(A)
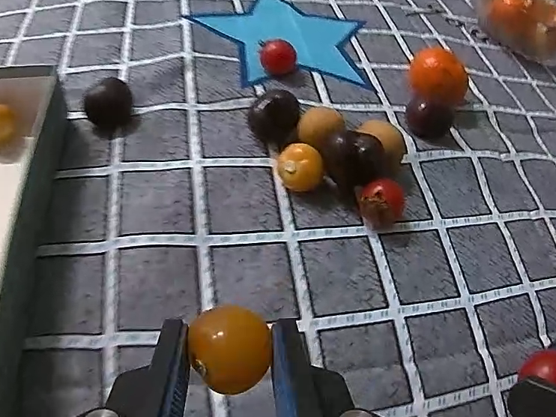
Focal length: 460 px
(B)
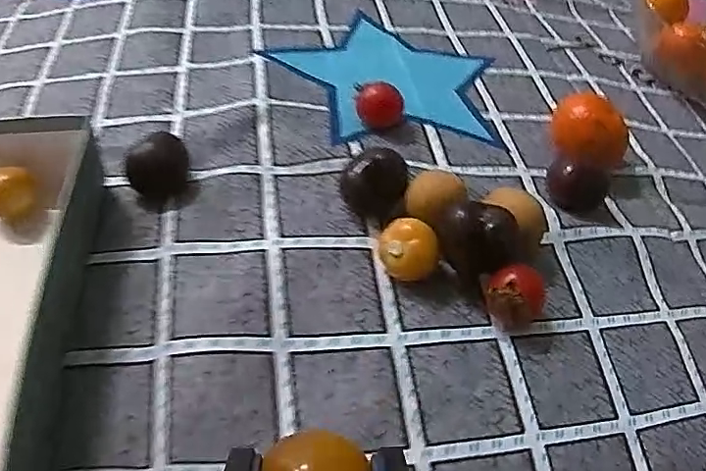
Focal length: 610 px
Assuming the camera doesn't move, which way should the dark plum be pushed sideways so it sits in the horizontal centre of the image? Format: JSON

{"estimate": "right"}

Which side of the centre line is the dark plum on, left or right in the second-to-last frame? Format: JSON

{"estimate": "left"}

